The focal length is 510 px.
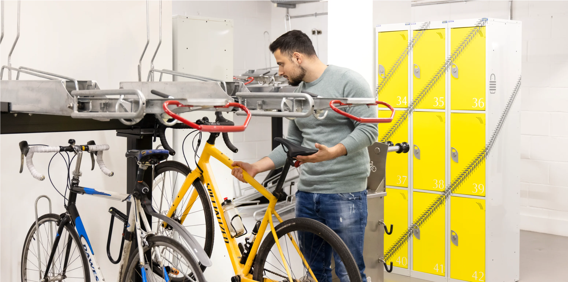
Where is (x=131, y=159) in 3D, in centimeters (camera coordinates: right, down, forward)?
(-74, 9, 245)

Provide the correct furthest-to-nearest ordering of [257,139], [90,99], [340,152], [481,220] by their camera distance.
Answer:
[257,139], [481,220], [340,152], [90,99]

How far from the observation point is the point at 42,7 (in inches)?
94.0

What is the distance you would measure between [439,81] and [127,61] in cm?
231

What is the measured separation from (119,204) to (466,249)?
98.8 inches

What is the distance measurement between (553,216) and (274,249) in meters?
4.16

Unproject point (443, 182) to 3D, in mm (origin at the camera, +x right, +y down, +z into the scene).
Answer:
(1213, 316, 3855)

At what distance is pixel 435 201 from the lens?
153 inches

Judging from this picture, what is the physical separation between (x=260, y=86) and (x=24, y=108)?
11.0 feet

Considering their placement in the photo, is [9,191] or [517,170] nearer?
[9,191]

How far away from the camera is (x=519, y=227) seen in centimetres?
470

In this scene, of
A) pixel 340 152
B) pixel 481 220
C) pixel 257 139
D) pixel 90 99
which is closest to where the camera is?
pixel 90 99

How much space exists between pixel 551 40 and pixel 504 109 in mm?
1922

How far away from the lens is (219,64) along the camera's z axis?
10.6 feet

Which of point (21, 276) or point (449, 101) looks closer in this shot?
point (21, 276)

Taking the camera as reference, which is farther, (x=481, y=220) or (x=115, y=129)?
(x=481, y=220)

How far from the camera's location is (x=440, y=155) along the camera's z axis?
3869mm

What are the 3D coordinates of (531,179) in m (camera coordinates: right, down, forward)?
(2.61, 0.41, 5.34)

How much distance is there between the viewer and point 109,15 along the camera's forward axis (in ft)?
8.63

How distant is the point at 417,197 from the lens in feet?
13.1

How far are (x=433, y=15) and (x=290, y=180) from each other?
252 cm

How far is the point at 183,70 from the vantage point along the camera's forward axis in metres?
3.04

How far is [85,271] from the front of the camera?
7.60 ft
